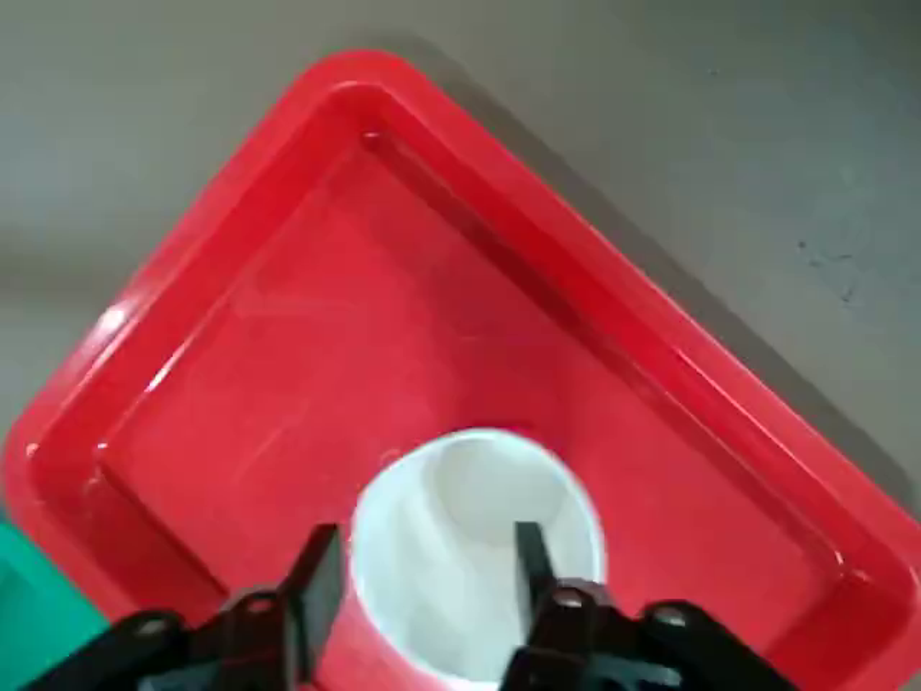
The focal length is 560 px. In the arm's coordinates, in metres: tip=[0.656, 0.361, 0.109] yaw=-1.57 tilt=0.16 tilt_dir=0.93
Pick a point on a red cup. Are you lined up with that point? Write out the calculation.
Red cup: at (461, 481)
Going straight down, the gripper lands at: (459, 489)
Gap right in the image ~ 0.000 m
Gap up in the image ~ 0.003 m
Image right, in the arm's axes = (cos(yaw), sin(yaw)) = (cos(-1.57), sin(-1.57)) = (0.001, -1.000)
Image up, in the arm's axes = (-sin(yaw), cos(yaw)) = (1.000, 0.001)
Move = gap right * image right + gap up * image up = 0.000 * (0.001, -1.000) + 0.003 * (1.000, 0.001) = (0.003, 0.000) m
Goal = tip + move = (0.656, 0.361) + (0.003, 0.000) = (0.659, 0.361) m
Distance to move = sqrt(0.003**2 + 0.000**2) = 0.003 m
Lined up (within 0.02 m)? 0.003 < 0.02, so yes
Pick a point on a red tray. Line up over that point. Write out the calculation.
Red tray: at (302, 347)
Going straight down, the gripper lands at: (459, 489)
Gap right in the image ~ -0.079 m
Gap up in the image ~ 0.053 m
Image right, in the arm's axes = (cos(yaw), sin(yaw)) = (cos(-1.57), sin(-1.57)) = (0.001, -1.000)
Image up, in the arm's axes = (-sin(yaw), cos(yaw)) = (1.000, 0.001)
Move = gap right * image right + gap up * image up = -0.079 * (0.001, -1.000) + 0.053 * (1.000, 0.001) = (0.053, 0.079) m
Goal = tip + move = (0.656, 0.361) + (0.053, 0.079) = (0.709, 0.440) m
Distance to move = sqrt(0.053**2 + 0.079**2) = 0.095 m
Lined up before the move (within 0.02 m)? 0.095 >= 0.02, so no
